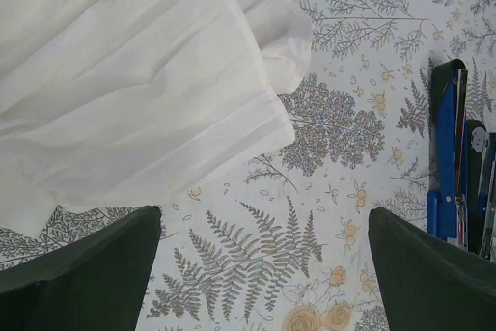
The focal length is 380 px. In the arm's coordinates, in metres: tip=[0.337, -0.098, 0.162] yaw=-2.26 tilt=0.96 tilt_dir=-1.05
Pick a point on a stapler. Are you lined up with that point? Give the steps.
Stapler: at (454, 155)
Where the gripper would land if lowered vertically: (183, 191)
Offset right in the picture ≈ 0.280 m
Offset up in the picture ≈ 0.028 m
Picture right, in the arm's axes = (cos(yaw), sin(yaw)) = (cos(-2.26), sin(-2.26)) = (-0.636, -0.772)
Picture up, in the arm's axes = (-sin(yaw), cos(yaw)) = (0.772, -0.636)
Move = offset right * picture right + offset up * picture up = 0.280 * (-0.636, -0.772) + 0.028 * (0.772, -0.636) = (-0.156, -0.234) m
Goal = tip + move = (0.337, -0.098) + (-0.156, -0.234) = (0.181, -0.332) m
Length of the move = sqrt((-0.156)^2 + (-0.234)^2) = 0.281 m
Lined up (within 0.02 m)? 0.281 >= 0.02, so no
